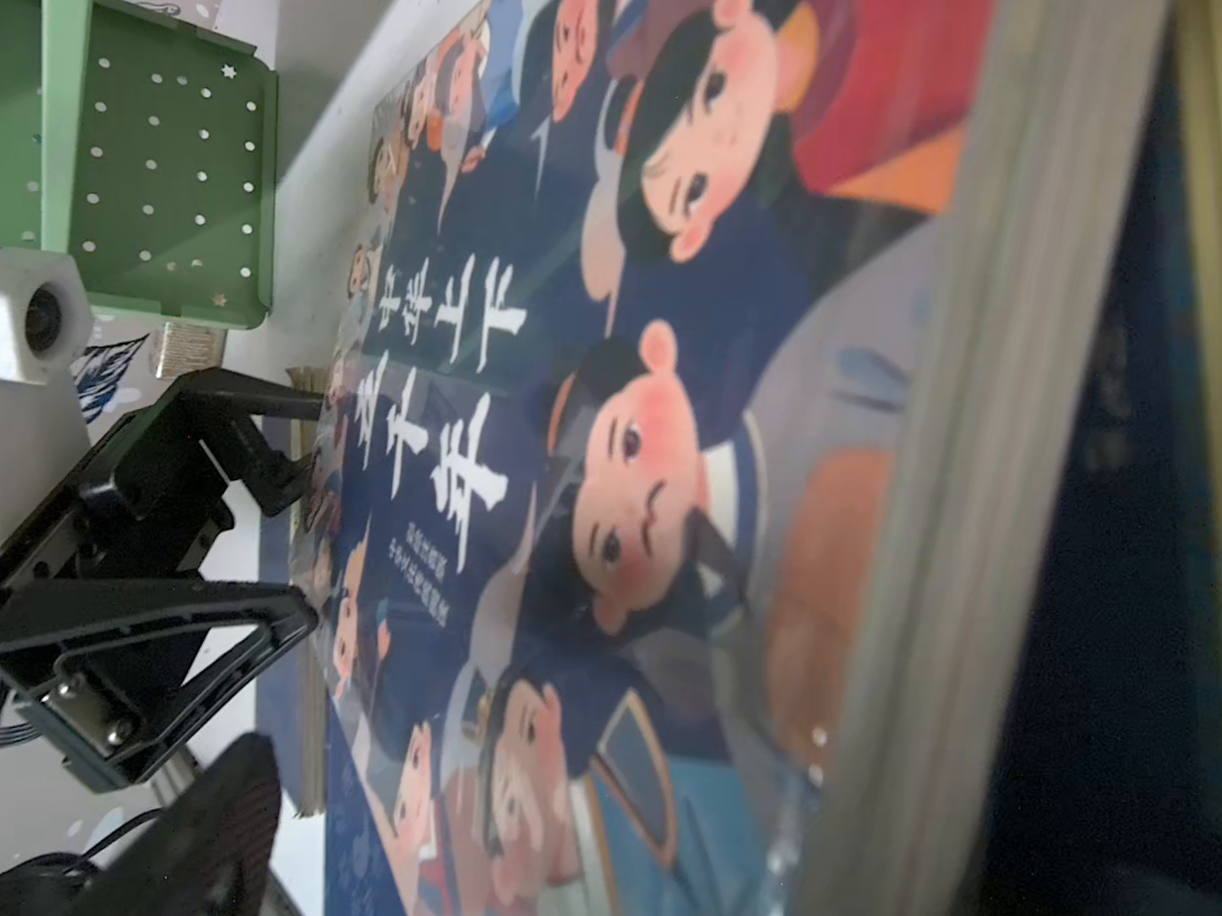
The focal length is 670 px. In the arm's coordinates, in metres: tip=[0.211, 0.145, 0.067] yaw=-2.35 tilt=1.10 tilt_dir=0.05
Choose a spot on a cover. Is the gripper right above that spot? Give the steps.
Cover: pixel (661, 172)
Spot straight below the gripper: (581, 752)
Gap right in the picture ≈ 0.021 m
Gap up in the picture ≈ 0.077 m
Picture right, in the arm's axes = (cos(yaw), sin(yaw)) = (cos(-2.35), sin(-2.35)) = (-0.703, -0.711)
Picture up, in the arm's axes = (-sin(yaw), cos(yaw)) = (0.711, -0.703)
Move = gap right * picture right + gap up * picture up = 0.021 * (-0.703, -0.711) + 0.077 * (0.711, -0.703) = (0.040, -0.069) m
Goal = tip + move = (0.211, 0.145) + (0.040, -0.069) = (0.251, 0.076) m
Length of the move = sqrt(0.040^2 + (-0.069)^2) = 0.080 m
Lined up (within 0.02 m)? 0.080 >= 0.02, so no
